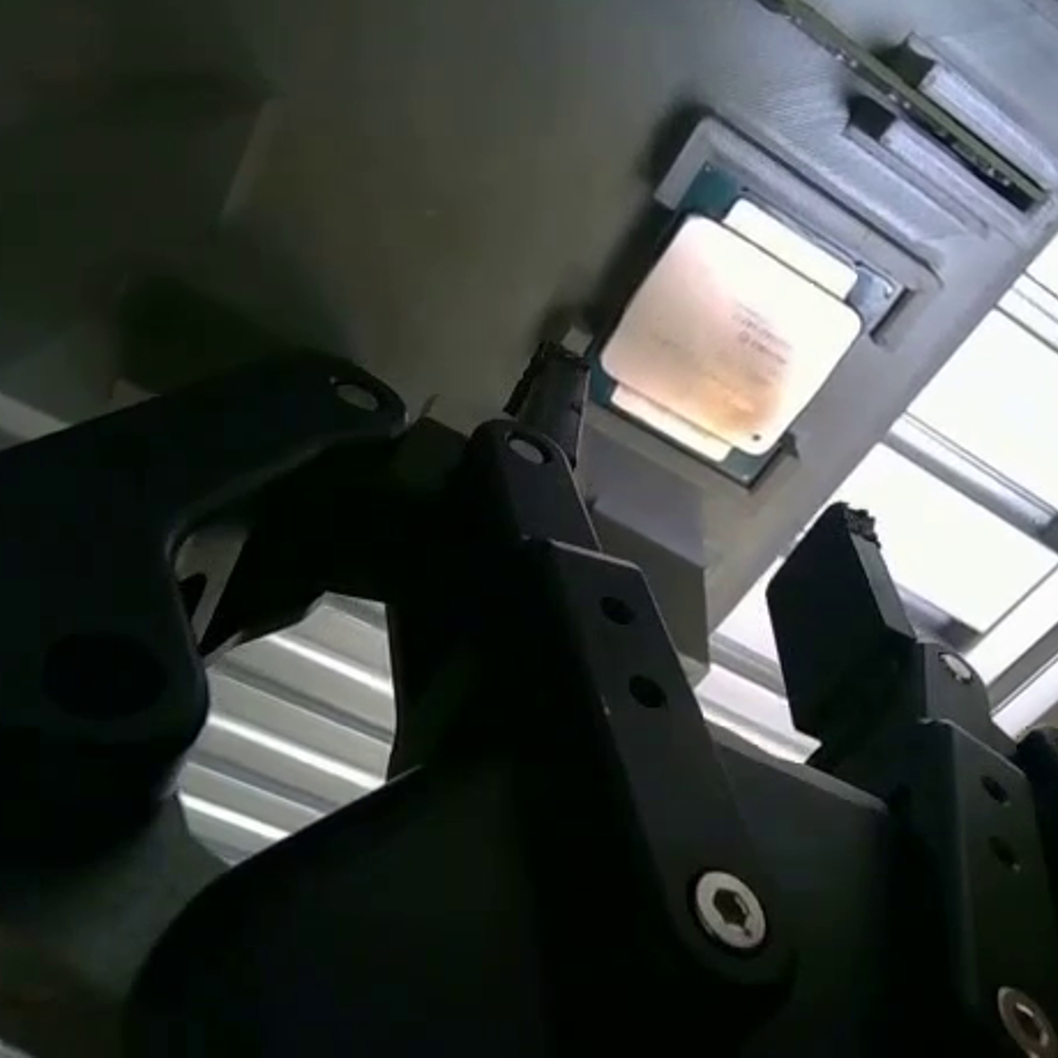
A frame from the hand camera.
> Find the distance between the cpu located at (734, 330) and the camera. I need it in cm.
The camera is 17.9 cm from the cpu located at (734, 330).
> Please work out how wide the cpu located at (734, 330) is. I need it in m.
Around 0.042 m across.
